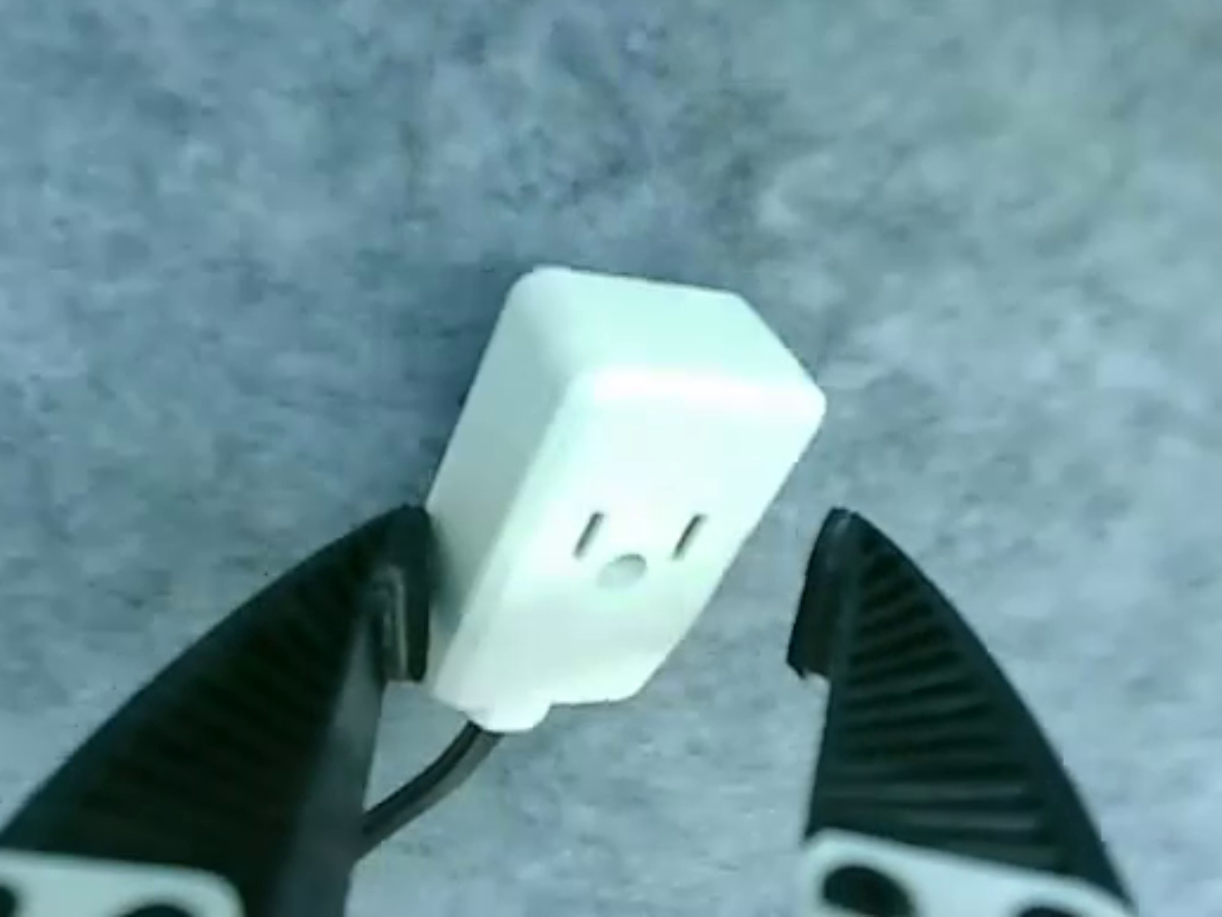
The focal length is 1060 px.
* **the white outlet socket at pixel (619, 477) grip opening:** 3.2 cm
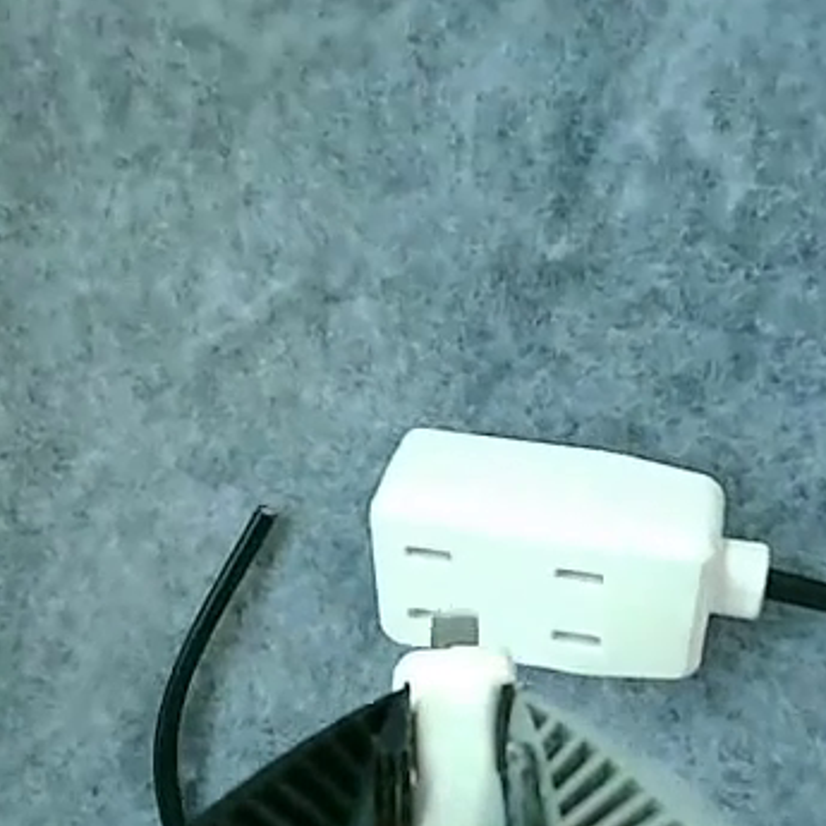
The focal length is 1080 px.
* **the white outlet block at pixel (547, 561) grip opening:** 3.1 cm
